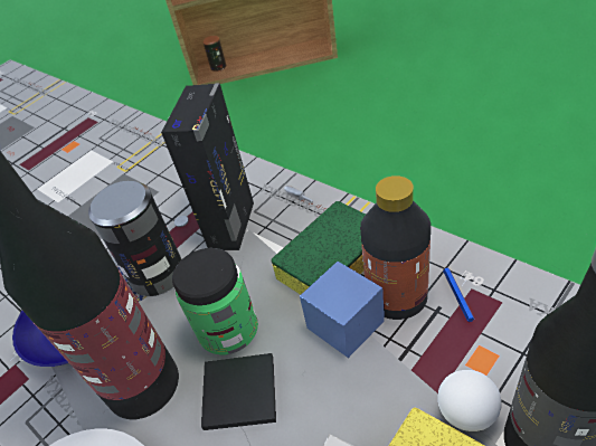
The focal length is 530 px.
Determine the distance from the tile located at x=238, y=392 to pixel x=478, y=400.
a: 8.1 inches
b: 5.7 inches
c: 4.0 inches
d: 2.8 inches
a
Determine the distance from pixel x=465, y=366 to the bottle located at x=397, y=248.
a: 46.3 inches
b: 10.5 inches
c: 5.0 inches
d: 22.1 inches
c
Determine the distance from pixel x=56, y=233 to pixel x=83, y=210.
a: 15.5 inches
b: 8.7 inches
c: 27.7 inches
a
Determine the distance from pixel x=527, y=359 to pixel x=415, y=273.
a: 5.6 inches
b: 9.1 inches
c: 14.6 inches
a
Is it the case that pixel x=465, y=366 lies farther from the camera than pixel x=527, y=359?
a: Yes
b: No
a
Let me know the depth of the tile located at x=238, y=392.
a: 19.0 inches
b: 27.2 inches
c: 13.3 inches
a
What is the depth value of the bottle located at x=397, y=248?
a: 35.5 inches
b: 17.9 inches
b
